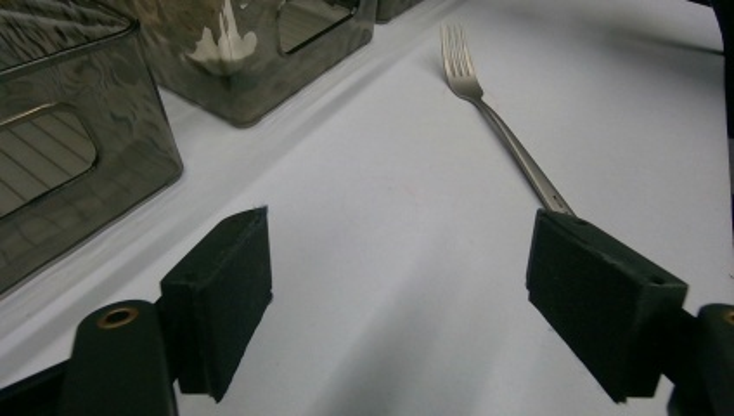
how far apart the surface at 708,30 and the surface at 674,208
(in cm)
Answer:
29.8
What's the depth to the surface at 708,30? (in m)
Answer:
0.383
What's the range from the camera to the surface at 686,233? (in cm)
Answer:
20.7
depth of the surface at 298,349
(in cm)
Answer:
14.8
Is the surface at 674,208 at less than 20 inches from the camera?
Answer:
yes
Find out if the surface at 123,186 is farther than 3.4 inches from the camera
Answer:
yes
